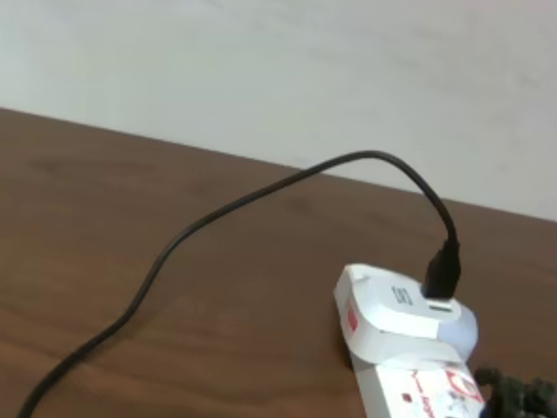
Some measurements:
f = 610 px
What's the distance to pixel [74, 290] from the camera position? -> 37.1 cm.
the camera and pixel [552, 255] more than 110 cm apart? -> No.
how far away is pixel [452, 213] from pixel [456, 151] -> 6.2 cm.
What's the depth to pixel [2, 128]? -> 54.1 cm.
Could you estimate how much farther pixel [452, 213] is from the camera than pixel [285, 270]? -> 17.2 cm.
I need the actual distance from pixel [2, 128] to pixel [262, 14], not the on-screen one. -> 26.3 cm.
